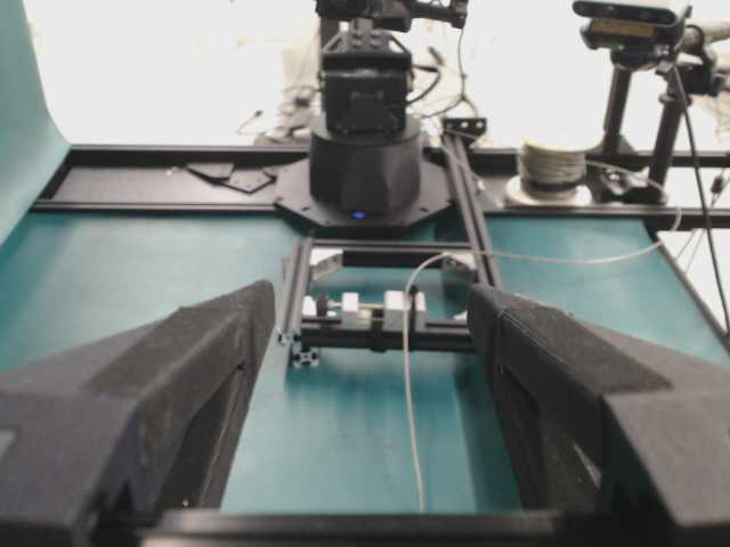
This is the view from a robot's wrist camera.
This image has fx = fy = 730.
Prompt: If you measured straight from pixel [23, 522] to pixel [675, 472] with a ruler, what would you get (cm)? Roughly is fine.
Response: Roughly 8 centimeters in a straight line.

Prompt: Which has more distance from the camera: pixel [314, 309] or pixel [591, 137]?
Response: It's pixel [591, 137].

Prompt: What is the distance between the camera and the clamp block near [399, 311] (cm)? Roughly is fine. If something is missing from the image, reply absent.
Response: It's about 56 centimeters away.

